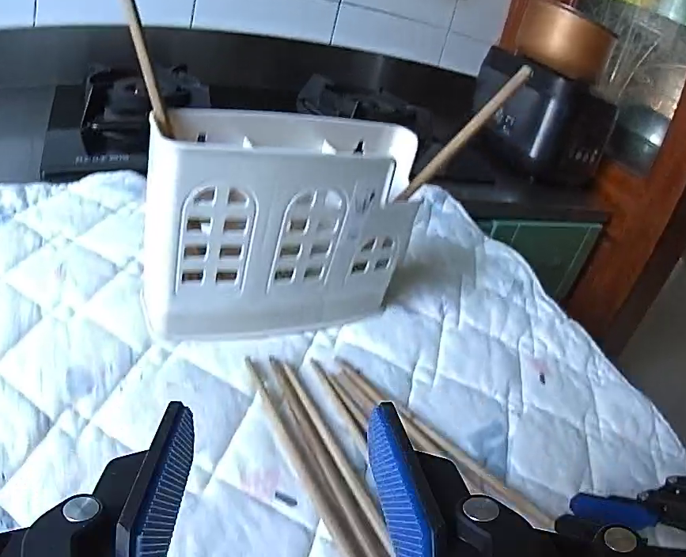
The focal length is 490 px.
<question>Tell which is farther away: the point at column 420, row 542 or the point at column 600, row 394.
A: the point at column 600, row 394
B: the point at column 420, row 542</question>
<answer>A</answer>
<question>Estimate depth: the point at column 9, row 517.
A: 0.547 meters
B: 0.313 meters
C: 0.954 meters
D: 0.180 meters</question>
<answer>D</answer>
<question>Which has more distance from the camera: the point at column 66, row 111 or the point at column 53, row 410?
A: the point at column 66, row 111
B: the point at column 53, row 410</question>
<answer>A</answer>
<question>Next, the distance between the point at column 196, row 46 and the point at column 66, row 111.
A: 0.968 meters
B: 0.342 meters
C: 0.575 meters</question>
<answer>B</answer>
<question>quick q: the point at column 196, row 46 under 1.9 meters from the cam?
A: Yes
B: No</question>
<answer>A</answer>
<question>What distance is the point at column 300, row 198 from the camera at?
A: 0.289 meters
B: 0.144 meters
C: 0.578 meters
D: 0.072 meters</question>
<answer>A</answer>
